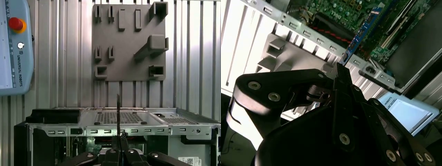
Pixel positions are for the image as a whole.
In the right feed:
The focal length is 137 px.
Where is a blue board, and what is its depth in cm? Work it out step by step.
Position in the image: (361, 33)
Edge pixels: (341, 63), (379, 6)
Apparent size = sqrt((379 - 341)^2 + (63 - 6)^2) = 69 px
Physical size ≈ 8.5 cm
Depth = focal length * physical size / apparent size = 137 * 8.5 / 69 = 16.9 cm
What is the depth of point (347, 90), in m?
0.13
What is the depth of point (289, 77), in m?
0.10
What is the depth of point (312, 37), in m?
0.20
